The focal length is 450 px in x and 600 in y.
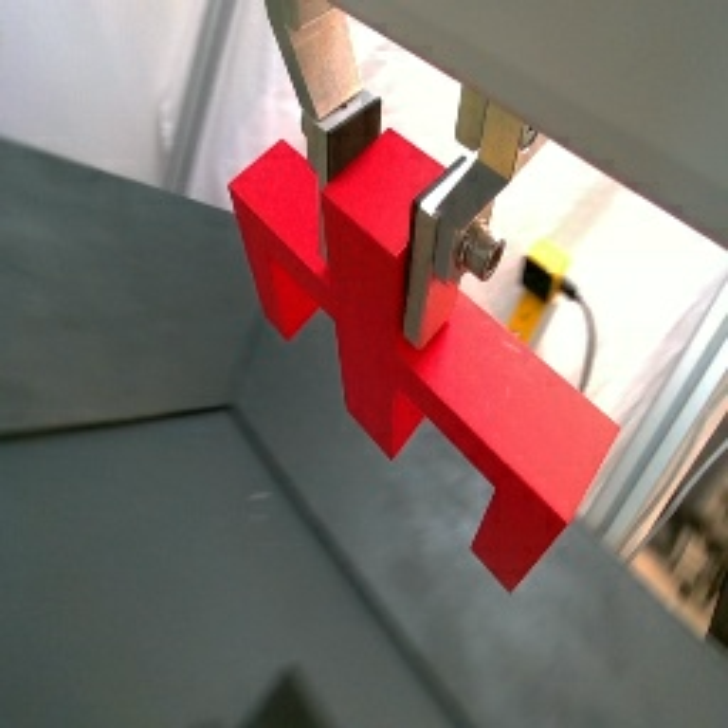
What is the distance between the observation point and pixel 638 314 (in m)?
0.527

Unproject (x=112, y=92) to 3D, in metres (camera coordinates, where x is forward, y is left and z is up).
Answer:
(0.889, 0.490, 0.416)

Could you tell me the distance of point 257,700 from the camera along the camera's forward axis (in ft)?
1.118

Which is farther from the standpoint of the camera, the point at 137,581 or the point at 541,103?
the point at 137,581

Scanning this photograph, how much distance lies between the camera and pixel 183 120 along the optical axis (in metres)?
0.978

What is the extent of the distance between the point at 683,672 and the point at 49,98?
1126mm

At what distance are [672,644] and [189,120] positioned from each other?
1052 millimetres

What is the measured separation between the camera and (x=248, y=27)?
0.899m

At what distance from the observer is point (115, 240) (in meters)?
0.484

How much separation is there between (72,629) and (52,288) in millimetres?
247

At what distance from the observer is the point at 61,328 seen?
0.431m

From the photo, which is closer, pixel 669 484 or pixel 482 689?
pixel 482 689

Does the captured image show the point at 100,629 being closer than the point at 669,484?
Yes

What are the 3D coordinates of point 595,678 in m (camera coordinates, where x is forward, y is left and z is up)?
(0.407, -0.222, -0.216)

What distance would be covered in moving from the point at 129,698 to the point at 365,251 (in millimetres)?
301

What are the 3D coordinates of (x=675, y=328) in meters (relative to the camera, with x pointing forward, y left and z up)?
(0.513, -0.372, 0.034)

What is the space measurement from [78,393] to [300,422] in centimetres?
24.0

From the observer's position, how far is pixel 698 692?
394 mm

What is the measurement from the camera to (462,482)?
0.502m

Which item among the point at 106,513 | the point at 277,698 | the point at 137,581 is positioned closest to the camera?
the point at 277,698

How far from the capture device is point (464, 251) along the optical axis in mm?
109

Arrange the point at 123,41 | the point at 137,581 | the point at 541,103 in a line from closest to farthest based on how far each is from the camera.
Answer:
the point at 541,103 < the point at 137,581 < the point at 123,41
